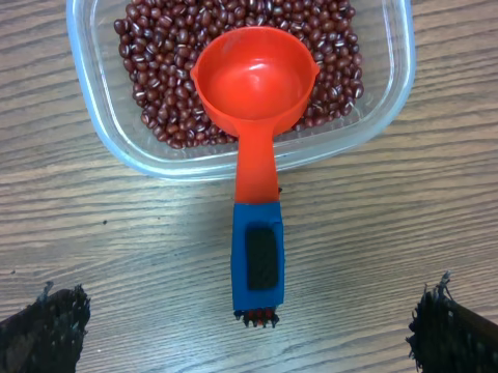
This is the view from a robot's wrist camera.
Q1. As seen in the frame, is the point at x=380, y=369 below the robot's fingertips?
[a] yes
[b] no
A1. [a]

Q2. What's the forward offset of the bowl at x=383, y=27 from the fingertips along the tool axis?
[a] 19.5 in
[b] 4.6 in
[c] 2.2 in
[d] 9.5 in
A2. [b]

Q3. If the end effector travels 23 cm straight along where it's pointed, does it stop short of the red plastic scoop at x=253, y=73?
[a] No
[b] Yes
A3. [a]

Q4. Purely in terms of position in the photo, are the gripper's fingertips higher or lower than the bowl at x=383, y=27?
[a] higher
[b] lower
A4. [b]

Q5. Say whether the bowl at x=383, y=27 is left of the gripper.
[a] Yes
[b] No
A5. [b]

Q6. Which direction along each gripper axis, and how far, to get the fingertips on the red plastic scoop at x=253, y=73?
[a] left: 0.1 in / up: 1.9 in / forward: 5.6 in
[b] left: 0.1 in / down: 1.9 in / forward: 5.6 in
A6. [a]

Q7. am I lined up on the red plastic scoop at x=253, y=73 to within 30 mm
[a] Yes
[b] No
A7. [b]

